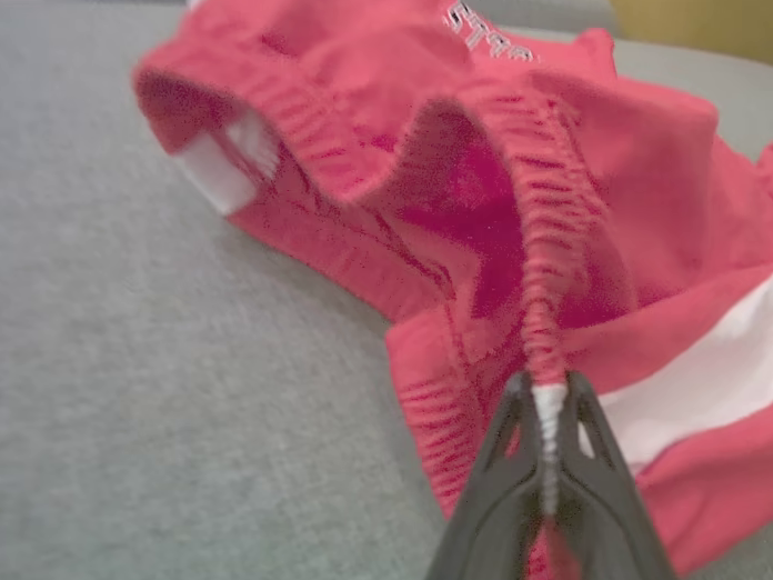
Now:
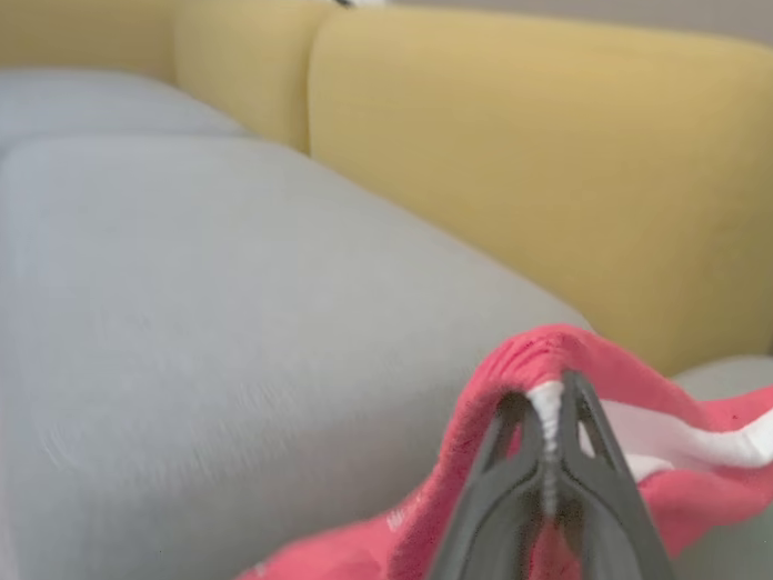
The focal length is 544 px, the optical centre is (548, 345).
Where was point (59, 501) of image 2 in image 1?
out of view
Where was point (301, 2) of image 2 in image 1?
out of view
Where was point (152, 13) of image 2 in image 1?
out of view
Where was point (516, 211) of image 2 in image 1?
out of view
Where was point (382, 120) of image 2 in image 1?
out of view
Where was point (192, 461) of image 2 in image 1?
out of view
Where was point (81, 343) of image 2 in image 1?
out of view
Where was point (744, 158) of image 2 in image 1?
out of view
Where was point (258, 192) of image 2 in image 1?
out of view
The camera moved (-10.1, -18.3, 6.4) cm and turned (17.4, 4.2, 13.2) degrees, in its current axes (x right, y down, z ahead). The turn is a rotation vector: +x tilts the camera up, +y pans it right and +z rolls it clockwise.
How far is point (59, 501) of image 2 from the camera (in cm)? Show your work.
Same point in image 1: out of view, so can't triangulate
Depth ≈ 35.0 cm
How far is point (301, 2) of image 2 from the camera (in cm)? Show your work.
Same point in image 1: out of view, so can't triangulate
Depth ≈ 132.4 cm
